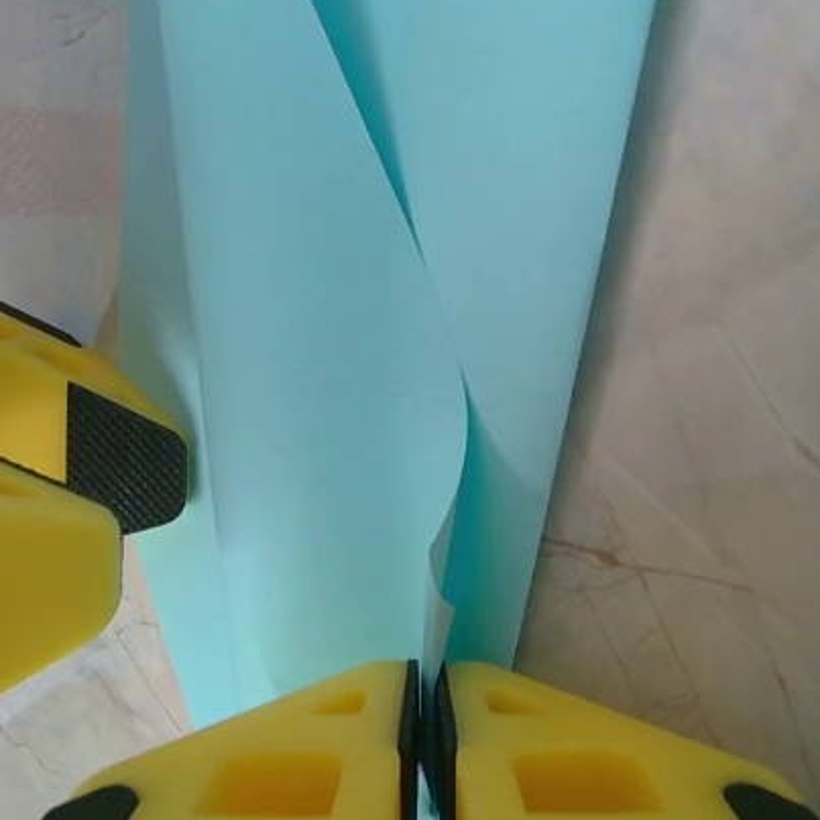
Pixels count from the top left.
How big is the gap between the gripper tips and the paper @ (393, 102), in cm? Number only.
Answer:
6.9
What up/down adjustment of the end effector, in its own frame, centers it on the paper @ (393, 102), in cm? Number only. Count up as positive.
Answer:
6.3
